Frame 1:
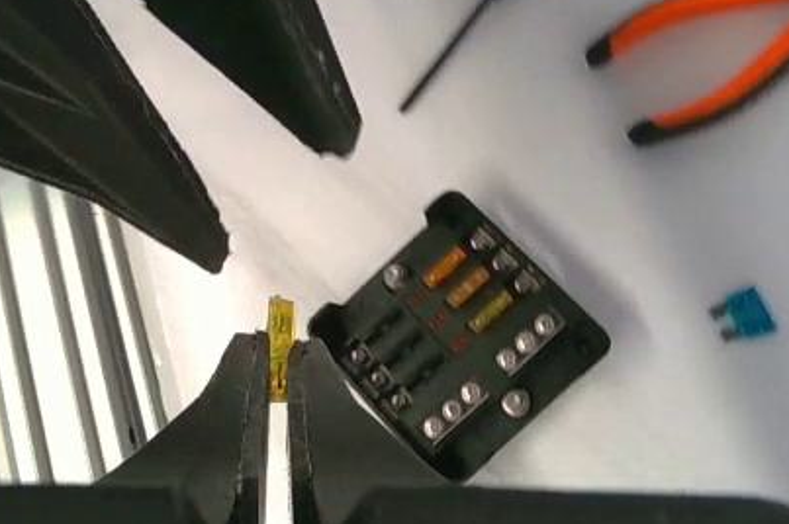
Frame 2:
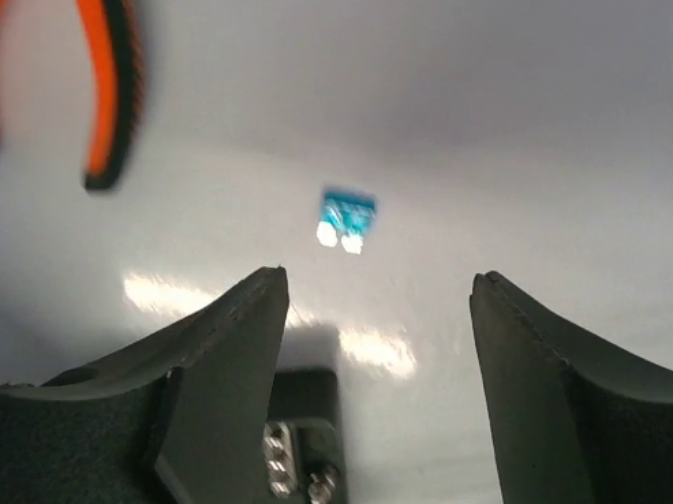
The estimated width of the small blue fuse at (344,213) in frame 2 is 0.7 inches.
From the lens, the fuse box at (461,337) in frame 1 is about 11.8 inches away.
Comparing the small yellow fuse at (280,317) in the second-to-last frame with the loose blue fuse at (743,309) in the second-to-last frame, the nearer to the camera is the small yellow fuse.
